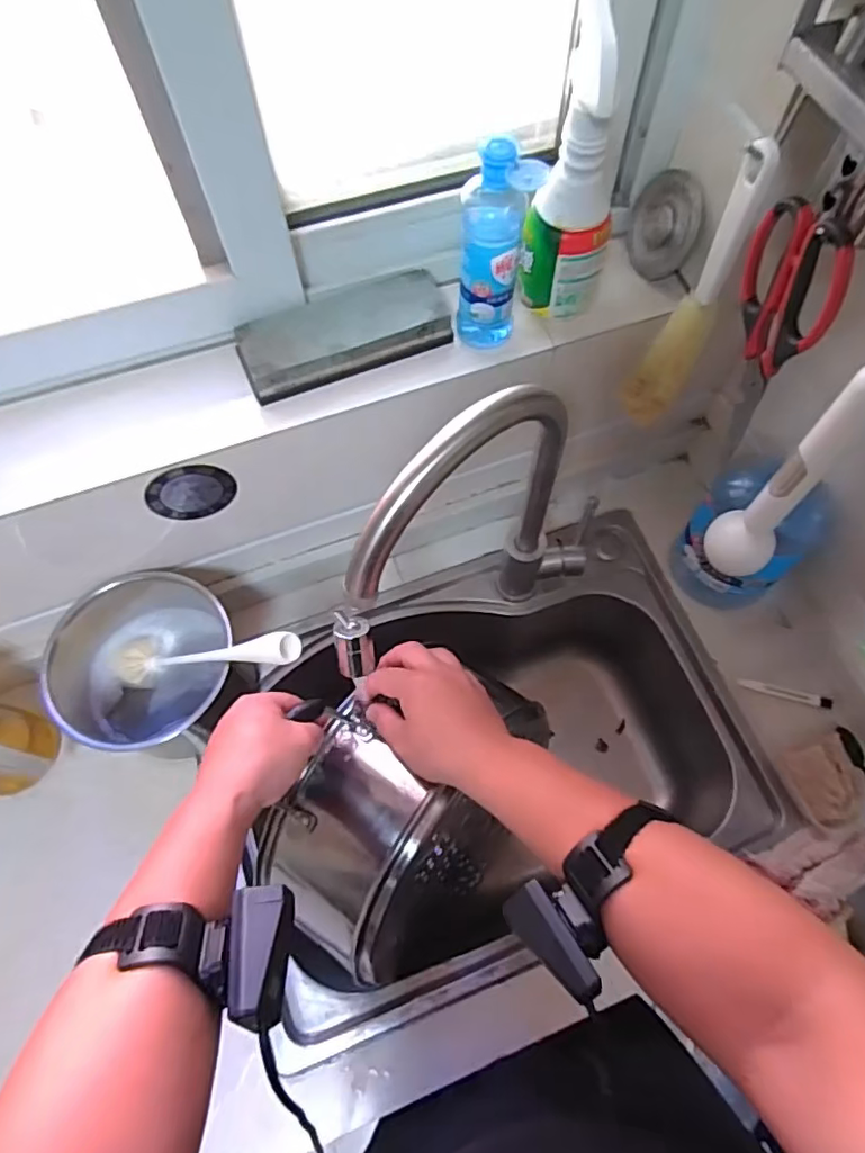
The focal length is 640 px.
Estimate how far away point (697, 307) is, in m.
0.52
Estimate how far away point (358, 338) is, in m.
0.54
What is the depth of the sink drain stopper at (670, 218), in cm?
59.2
